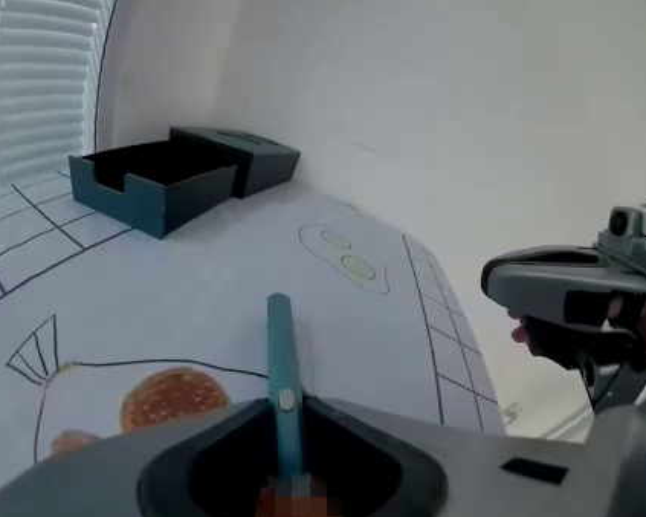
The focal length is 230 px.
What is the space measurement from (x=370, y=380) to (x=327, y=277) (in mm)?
110

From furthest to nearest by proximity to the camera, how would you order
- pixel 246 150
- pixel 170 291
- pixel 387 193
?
pixel 387 193 > pixel 246 150 > pixel 170 291

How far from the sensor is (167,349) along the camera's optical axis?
3.82 inches

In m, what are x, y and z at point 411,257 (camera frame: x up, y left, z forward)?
(0.003, -0.157, 0.409)

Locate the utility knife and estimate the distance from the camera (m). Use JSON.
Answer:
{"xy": [280, 344], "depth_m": 0.119}

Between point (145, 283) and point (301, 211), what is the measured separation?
0.868 feet

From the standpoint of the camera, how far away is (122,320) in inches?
3.78

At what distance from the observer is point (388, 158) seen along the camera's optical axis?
0.479 meters

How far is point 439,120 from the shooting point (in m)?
0.434

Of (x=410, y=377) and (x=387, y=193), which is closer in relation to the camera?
(x=410, y=377)

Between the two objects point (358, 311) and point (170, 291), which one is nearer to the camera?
point (170, 291)

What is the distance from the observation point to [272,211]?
0.312 m

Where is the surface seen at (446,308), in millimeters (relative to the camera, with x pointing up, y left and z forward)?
(-64, -171, 301)

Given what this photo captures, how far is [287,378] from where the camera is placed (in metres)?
0.105

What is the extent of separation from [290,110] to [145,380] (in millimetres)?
541

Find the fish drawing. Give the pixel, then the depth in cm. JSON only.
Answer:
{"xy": [156, 398], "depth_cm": 7.4}

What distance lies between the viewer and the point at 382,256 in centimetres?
34.8

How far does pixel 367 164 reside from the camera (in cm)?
49.1

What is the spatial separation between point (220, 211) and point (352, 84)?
1.292 feet
